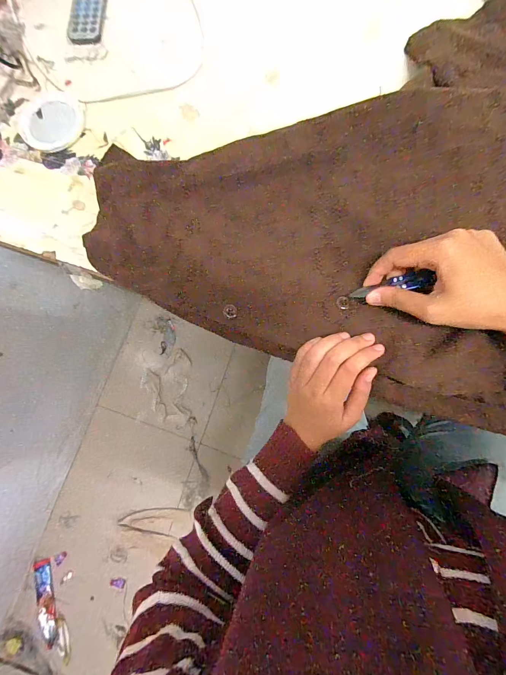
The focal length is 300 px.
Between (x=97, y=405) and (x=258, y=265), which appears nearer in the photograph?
(x=258, y=265)

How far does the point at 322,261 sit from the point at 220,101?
22.8 cm

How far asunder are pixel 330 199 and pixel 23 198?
0.335 m

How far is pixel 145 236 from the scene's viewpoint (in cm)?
29.8

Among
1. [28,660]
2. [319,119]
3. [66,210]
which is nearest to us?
[319,119]

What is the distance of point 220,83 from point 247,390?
833 millimetres

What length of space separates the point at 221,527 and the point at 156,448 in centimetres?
79.1

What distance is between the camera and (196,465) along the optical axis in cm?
100.0

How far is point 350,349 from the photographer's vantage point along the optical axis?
271 millimetres

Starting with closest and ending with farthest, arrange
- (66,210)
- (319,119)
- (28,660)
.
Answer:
(319,119)
(66,210)
(28,660)

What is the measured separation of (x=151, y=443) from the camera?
102.3 centimetres

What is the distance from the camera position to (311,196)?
29.8cm

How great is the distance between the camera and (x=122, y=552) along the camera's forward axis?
968 mm

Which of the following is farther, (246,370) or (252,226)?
(246,370)

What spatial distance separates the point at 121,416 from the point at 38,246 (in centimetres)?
82.4

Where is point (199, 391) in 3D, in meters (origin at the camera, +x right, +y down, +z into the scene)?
(-0.180, 0.183, 1.031)

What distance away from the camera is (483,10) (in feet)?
1.017

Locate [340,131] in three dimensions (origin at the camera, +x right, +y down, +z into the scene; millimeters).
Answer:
(80, -189, 278)

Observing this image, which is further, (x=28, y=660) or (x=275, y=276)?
(x=28, y=660)

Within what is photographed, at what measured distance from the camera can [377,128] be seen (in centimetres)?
27.0

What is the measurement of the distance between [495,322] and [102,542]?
1205 mm

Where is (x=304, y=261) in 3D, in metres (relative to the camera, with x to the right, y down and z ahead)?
(0.051, -0.075, 0.300)

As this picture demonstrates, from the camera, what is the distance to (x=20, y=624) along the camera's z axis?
985 millimetres
